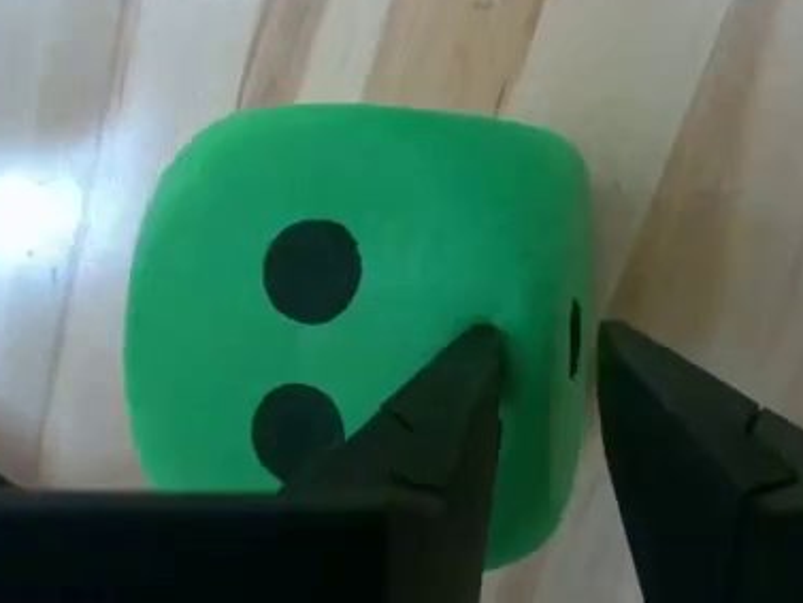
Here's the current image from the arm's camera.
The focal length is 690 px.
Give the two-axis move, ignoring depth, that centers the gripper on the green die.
Shift 31 mm to the left and 16 mm up.

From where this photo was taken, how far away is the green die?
115 mm, roughly.

